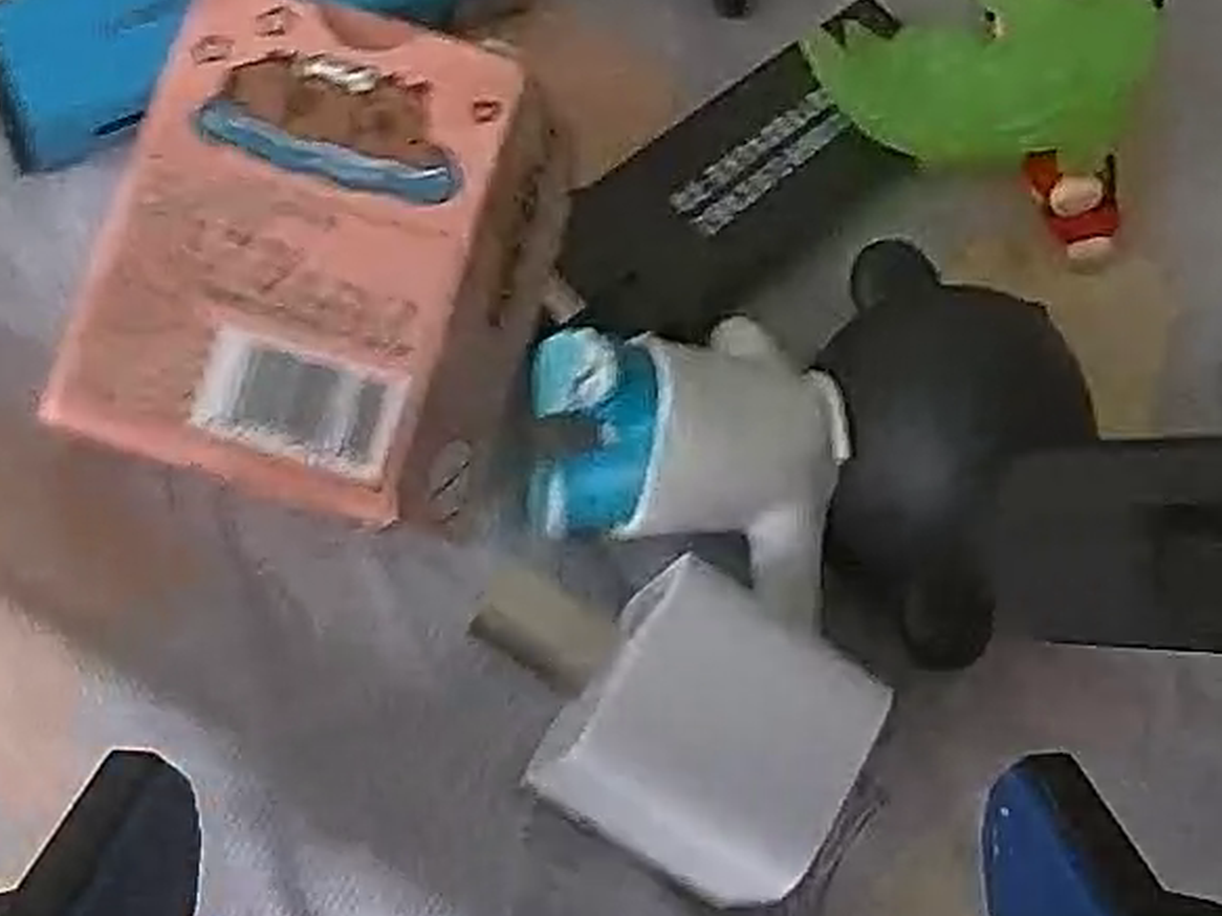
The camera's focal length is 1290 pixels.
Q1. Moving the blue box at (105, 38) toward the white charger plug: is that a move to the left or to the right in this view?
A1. right

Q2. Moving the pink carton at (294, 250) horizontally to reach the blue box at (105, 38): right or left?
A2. left

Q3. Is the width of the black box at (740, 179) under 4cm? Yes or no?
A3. yes

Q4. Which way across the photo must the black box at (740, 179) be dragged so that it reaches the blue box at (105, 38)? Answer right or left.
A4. left

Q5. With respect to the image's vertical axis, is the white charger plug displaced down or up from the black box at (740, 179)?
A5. down

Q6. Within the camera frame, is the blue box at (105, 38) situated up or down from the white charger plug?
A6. up

